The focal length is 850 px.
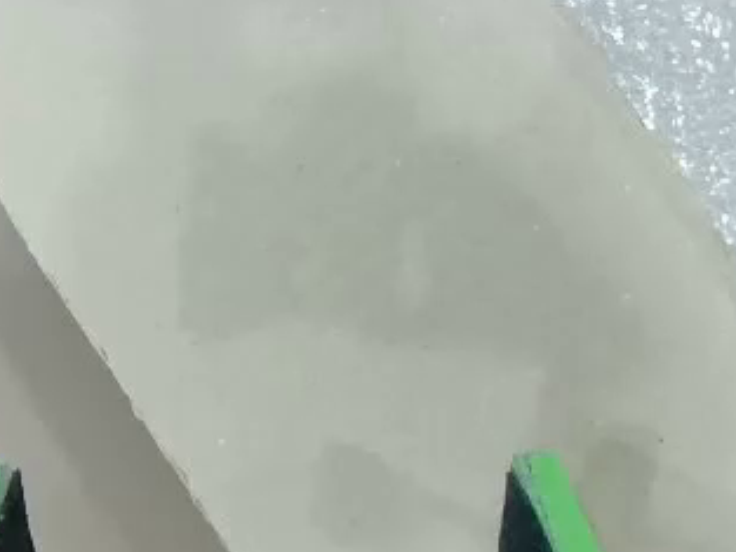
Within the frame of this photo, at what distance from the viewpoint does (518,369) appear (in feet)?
0.524

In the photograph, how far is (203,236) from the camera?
179 millimetres

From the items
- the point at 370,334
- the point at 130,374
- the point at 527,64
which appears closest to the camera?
the point at 527,64

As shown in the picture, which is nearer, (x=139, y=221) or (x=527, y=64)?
(x=527, y=64)

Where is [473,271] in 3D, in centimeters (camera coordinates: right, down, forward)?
(2.0, -0.1, 15.9)

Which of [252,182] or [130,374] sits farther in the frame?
[130,374]

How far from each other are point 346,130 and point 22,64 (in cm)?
8.5

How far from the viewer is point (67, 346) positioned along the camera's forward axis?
0.783 ft

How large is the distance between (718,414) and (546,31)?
0.075 metres

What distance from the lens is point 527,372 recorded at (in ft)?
0.522

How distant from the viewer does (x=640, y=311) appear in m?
0.149

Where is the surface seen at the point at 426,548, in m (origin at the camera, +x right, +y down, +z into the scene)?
(0.014, 0.057, 0.174)

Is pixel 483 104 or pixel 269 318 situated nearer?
pixel 483 104

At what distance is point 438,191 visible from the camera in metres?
0.159

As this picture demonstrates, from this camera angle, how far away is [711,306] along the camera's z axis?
14.4cm

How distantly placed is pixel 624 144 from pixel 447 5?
1.59 inches

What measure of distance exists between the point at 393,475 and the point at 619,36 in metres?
0.146

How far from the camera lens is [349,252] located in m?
0.168

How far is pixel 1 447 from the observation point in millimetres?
237

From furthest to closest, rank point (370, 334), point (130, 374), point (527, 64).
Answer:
point (130, 374) → point (370, 334) → point (527, 64)

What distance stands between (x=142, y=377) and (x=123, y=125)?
0.058 metres

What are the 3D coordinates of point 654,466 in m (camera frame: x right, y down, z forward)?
(0.055, 0.036, 0.153)

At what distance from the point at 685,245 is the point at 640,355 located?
0.85 inches
